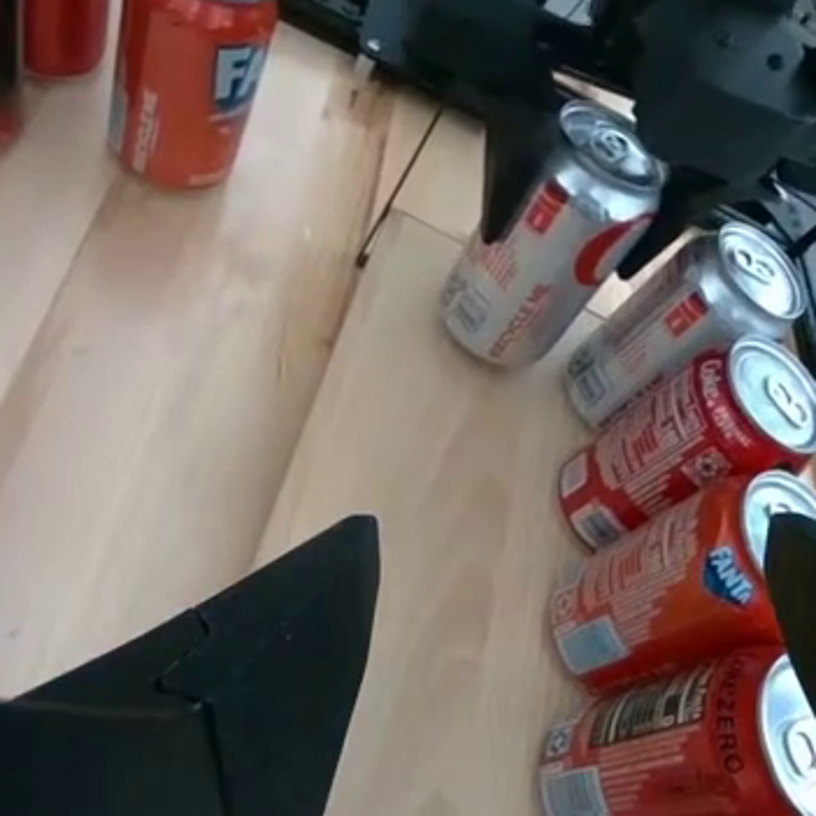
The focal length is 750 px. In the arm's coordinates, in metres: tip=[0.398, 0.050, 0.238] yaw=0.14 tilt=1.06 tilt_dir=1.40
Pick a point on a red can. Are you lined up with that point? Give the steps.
Red can: at (194, 31)
Where the gripper would land if it went straight down: (228, 790)
Gap right in the picture: about -0.099 m
Gap up in the picture: about 0.282 m
Picture right, in the arm's axes = (cos(yaw), sin(yaw)) = (cos(0.14), sin(0.14)) = (0.990, 0.140)
Picture up, in the arm's axes = (-sin(yaw), cos(yaw)) = (-0.140, 0.990)
Move = gap right * picture right + gap up * picture up = -0.099 * (0.990, 0.140) + 0.282 * (-0.140, 0.990) = (-0.137, 0.265) m
Goal = tip + move = (0.398, 0.050) + (-0.137, 0.265) = (0.261, 0.315) m
Length of the move = sqrt((-0.137)^2 + 0.265^2) = 0.298 m
Lined up (within 0.02 m)? 0.298 >= 0.02, so no
